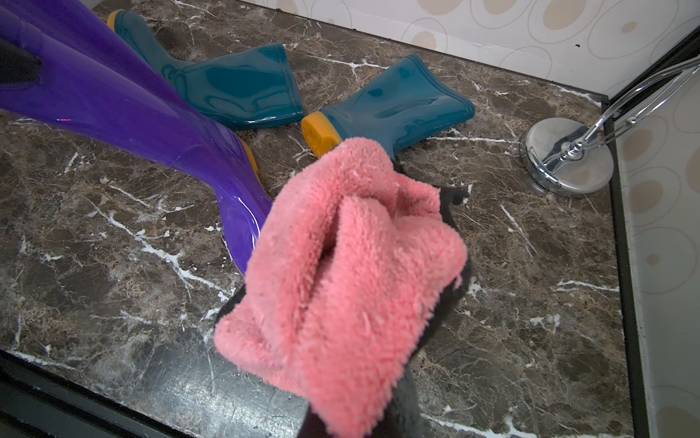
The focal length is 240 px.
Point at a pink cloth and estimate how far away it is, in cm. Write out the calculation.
Location: (358, 254)
Edge pixels: (260, 236), (425, 326)
Size in pixels = √((425 − 260)² + (326 − 236)²) = 188 px
Real size ≈ 5.7 cm
Distance = focal length × real size ÷ size in pixels = 240 × 5.7 ÷ 188 = 7.3 cm
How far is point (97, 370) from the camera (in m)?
0.304
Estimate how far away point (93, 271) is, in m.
0.345
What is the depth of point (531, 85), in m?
0.501
